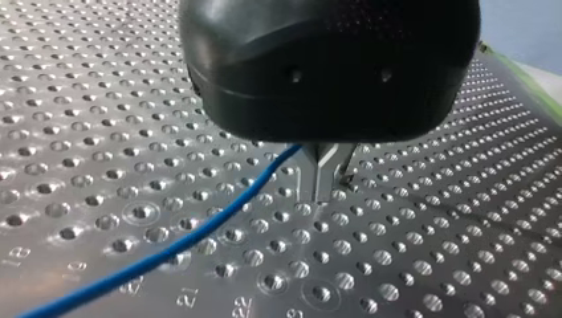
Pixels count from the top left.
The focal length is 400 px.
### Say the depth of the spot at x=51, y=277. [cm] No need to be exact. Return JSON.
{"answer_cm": 14}

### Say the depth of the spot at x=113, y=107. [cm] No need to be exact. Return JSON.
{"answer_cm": 23}

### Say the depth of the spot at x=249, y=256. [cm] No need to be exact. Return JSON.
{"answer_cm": 17}

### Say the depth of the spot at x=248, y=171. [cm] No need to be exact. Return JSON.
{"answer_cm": 22}

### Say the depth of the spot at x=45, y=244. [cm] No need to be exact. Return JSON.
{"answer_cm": 15}

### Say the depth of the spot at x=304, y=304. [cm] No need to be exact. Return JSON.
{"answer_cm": 16}

